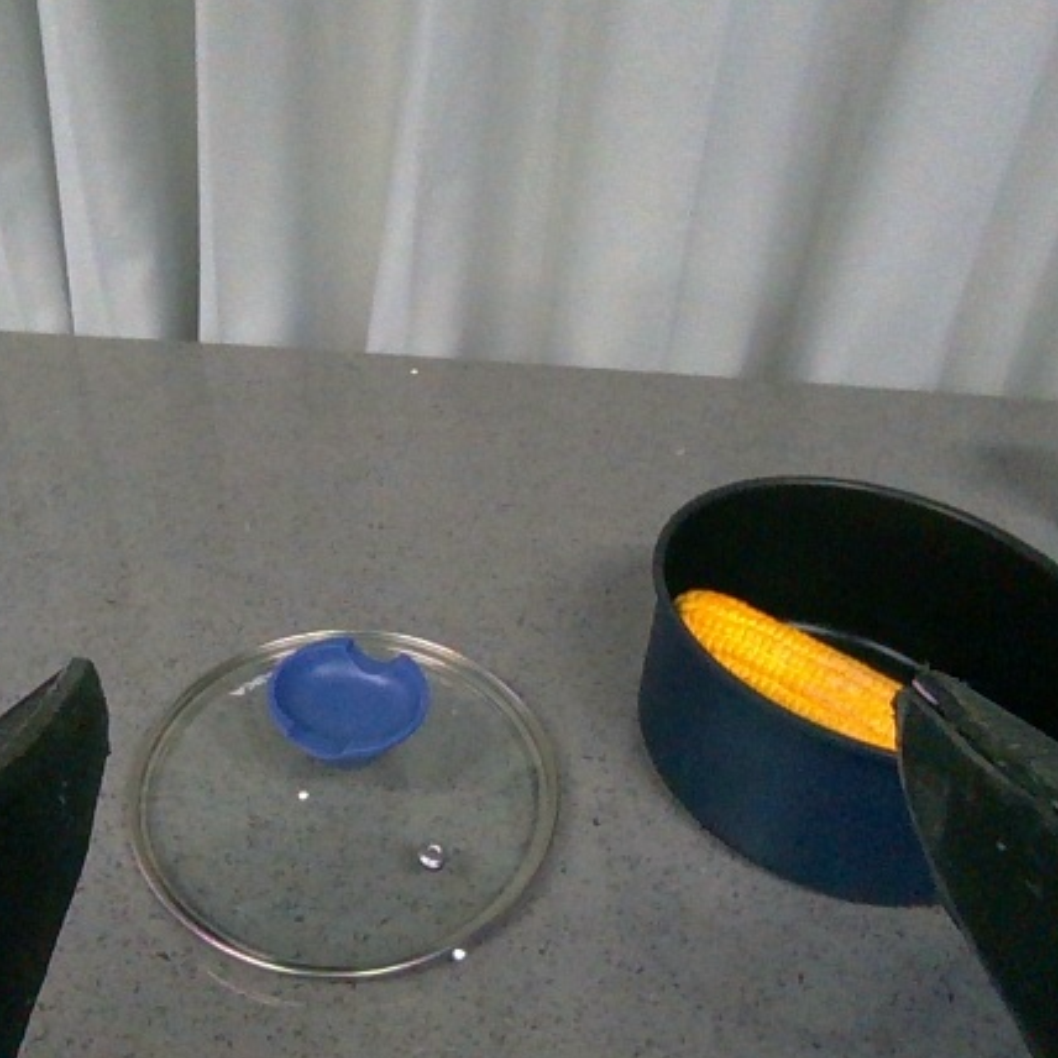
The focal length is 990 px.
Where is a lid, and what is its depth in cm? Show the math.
Location: (330, 868)
Opposite edges: (132, 805), (557, 805)
Apparent size = 557 - 132 = 425 px
Actual size ~ 16.6 cm
Distance = focal length * actual size / apparent size = 990 * 16.6 / 425 = 38.7 cm
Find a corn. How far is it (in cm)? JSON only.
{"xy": [789, 666], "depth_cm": 38.6}
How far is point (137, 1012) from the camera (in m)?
0.315
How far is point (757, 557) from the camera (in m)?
0.457
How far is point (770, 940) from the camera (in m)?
0.343
